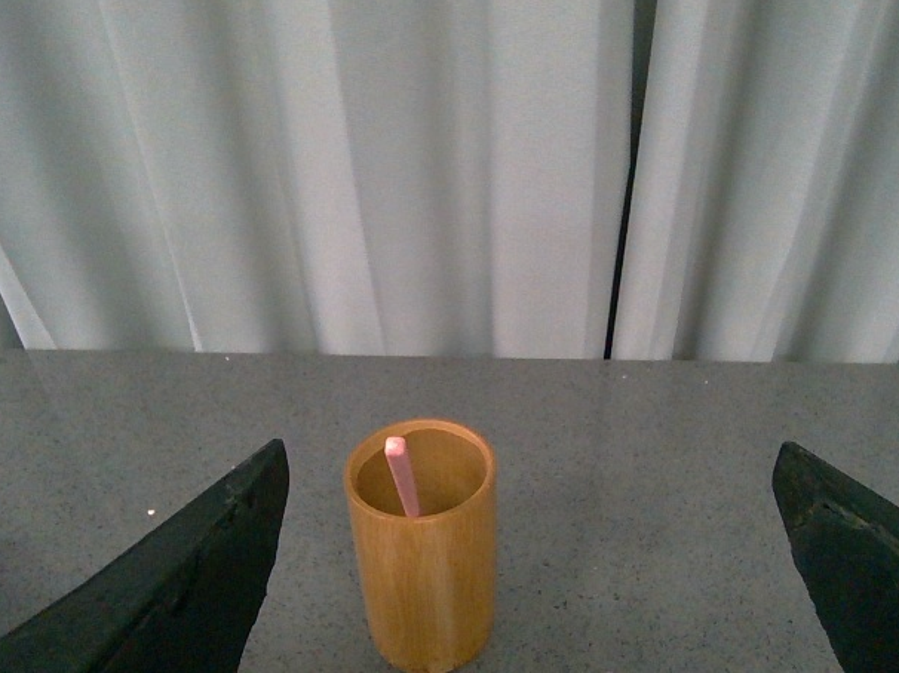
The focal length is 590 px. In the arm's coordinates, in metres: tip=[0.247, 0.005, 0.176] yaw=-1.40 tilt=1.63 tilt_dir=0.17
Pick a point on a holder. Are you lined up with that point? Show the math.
Holder: at (423, 550)
Spot straight below the gripper: below the picture
Offset right in the picture ≈ -0.037 m
Offset up in the picture ≈ 0.131 m
Picture right, in the arm's axes = (cos(yaw), sin(yaw)) = (cos(-1.40), sin(-1.40)) = (0.170, -0.985)
Picture up, in the arm's axes = (-sin(yaw), cos(yaw)) = (0.985, 0.170)
Move = offset right × picture right + offset up × picture up = -0.037 × (0.170, -0.985) + 0.131 × (0.985, 0.170) = (0.123, 0.059) m
Target = tip + move = (0.247, 0.005) + (0.123, 0.059) = (0.370, 0.064) m
Length of the move = √(0.123² + 0.059²) = 0.136 m
Lined up (within 0.02 m)? 0.136 ≥ 0.02, so no
